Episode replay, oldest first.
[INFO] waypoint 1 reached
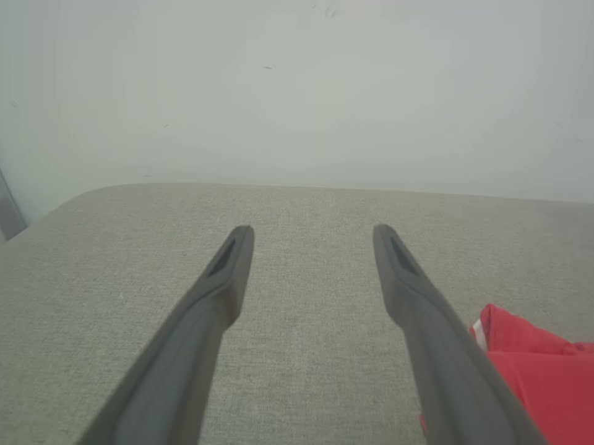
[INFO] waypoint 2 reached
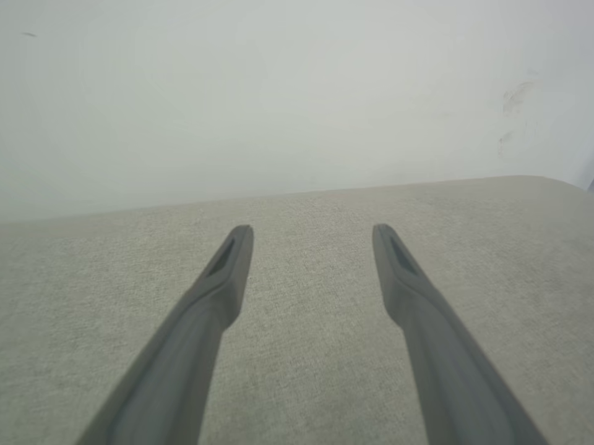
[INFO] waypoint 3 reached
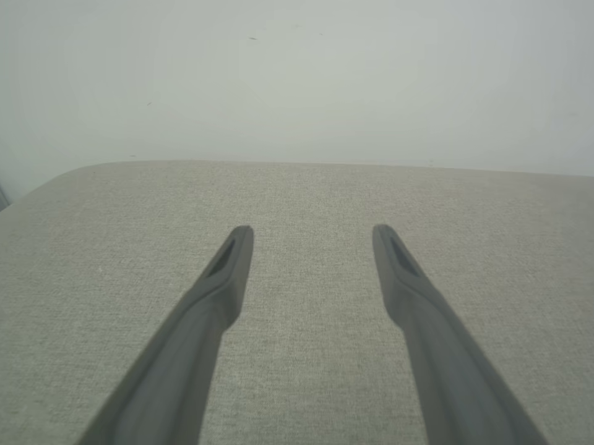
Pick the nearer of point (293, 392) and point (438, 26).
point (293, 392)
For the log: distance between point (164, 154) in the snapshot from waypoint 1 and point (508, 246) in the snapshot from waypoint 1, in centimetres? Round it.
65 centimeters
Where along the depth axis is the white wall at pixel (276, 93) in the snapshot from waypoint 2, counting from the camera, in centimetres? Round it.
47 centimeters
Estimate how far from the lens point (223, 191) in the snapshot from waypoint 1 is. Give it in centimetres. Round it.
48 centimeters
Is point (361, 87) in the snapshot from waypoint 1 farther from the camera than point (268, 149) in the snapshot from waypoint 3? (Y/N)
N
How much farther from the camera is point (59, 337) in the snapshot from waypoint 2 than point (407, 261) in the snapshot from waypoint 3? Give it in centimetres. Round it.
11 centimeters
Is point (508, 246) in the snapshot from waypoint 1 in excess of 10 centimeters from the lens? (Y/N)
Y
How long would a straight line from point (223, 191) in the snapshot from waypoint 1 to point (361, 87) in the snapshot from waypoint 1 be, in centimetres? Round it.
32 centimeters
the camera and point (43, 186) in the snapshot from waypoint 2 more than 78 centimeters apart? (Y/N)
N
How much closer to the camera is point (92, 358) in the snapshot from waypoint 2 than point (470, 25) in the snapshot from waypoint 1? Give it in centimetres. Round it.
30 centimeters
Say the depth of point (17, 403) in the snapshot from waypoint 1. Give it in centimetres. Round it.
21 centimeters
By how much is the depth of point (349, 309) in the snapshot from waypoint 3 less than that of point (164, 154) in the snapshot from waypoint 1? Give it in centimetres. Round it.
43 centimeters
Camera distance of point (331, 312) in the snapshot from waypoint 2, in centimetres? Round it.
22 centimeters
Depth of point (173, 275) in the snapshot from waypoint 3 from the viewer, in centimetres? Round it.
26 centimeters
